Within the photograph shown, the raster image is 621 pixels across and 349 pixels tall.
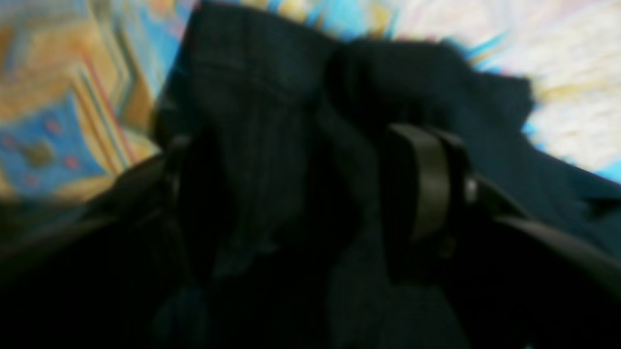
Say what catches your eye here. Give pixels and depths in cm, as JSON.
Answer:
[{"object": "table", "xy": [4, 93], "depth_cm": 12.3}]

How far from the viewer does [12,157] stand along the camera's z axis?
124 mm

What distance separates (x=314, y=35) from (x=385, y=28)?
0.158 feet

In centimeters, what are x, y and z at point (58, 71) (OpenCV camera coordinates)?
(-8.5, -3.5, 12.8)

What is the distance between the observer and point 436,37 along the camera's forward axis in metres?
0.182

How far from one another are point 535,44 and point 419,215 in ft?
0.580

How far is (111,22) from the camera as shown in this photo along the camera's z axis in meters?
0.133

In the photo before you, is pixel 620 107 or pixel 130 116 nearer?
pixel 130 116

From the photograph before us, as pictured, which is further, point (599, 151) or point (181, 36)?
point (599, 151)

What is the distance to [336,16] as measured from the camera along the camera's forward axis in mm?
164

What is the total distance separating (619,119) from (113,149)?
0.920 ft

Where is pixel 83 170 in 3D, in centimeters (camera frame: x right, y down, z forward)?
(-7.9, -0.1, 13.1)

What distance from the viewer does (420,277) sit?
3.66 inches

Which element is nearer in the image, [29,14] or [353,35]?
[29,14]

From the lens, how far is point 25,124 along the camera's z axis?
0.125m

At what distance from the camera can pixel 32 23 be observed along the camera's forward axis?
12.5 cm

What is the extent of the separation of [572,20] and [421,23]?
0.353 ft

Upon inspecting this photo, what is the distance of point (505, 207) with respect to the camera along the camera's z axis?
3.13 inches
